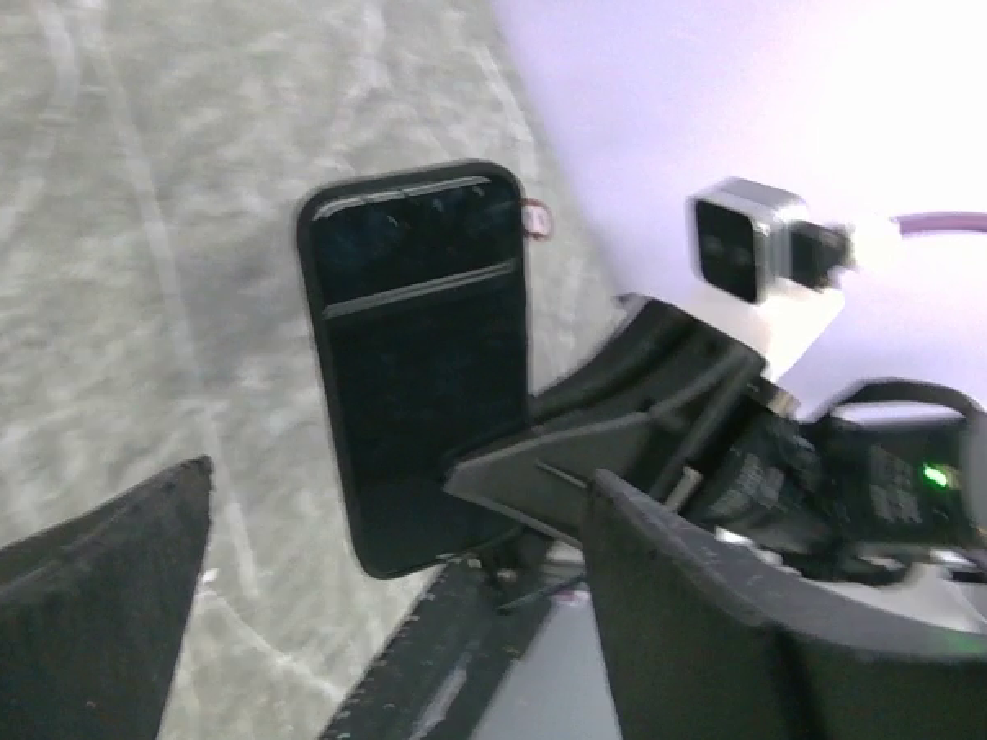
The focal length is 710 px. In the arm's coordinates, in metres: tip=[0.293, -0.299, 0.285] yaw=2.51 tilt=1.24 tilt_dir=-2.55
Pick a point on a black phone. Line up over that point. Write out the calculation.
Black phone: at (409, 236)
Going straight down, the gripper lands at: (13, 509)
Offset right in the picture ≈ 0.037 m
Offset up in the picture ≈ 0.079 m
Picture right, in the arm's axes = (cos(yaw), sin(yaw)) = (cos(2.51), sin(2.51)) = (-0.807, 0.590)
Picture up, in the arm's axes = (-sin(yaw), cos(yaw)) = (-0.590, -0.807)
Move = offset right · picture right + offset up · picture up = 0.037 · (-0.807, 0.590) + 0.079 · (-0.590, -0.807) = (-0.076, -0.042) m
New position = tip + move = (0.293, -0.299) + (-0.076, -0.042) = (0.217, -0.341) m
Distance to move = √((-0.076)² + (-0.042)²) = 0.087 m
Lined up before moving (within 0.02 m)? 0.087 ≥ 0.02, so no
